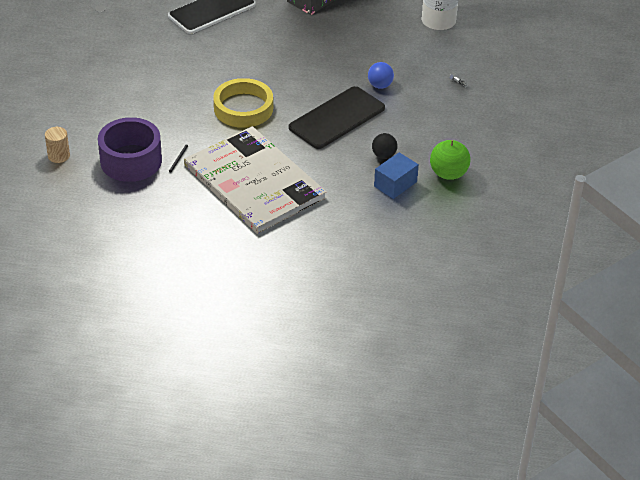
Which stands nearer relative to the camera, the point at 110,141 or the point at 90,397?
the point at 90,397

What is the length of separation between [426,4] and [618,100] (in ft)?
1.21

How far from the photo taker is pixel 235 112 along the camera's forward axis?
7.511 ft

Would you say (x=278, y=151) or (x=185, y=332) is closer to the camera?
(x=185, y=332)

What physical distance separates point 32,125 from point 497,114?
74.2 centimetres

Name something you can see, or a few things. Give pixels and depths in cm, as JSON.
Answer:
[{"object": "ball", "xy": [380, 75], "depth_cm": 234.8}]

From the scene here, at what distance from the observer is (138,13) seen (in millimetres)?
2514

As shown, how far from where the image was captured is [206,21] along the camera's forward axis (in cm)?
248.7

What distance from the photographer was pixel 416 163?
219.2 centimetres

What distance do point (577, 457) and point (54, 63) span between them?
1271 millimetres

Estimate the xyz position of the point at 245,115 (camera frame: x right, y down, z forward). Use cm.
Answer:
(-11.7, -19.6, 228.5)

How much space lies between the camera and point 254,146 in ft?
7.37

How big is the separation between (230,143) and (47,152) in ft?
0.92

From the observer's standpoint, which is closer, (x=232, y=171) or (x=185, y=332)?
(x=185, y=332)

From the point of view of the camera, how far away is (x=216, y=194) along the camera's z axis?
2183 mm

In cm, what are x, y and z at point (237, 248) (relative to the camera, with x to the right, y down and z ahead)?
(-12.0, 1.2, 210.6)

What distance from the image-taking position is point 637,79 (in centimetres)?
241.1

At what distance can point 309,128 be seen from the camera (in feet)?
7.51
